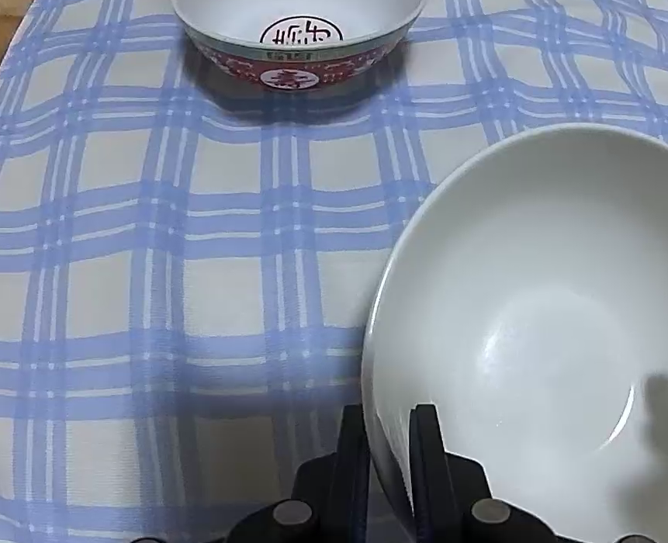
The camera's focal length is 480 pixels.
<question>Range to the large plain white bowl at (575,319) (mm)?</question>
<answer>146 millimeters</answer>
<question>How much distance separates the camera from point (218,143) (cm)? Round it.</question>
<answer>19 centimeters</answer>
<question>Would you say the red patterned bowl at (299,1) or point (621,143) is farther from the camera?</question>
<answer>the red patterned bowl at (299,1)</answer>
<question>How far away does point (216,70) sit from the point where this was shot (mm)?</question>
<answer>207 millimeters</answer>
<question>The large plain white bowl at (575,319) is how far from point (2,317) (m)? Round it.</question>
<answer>0.21 meters</answer>
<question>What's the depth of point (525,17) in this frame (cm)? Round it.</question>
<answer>23 centimeters</answer>
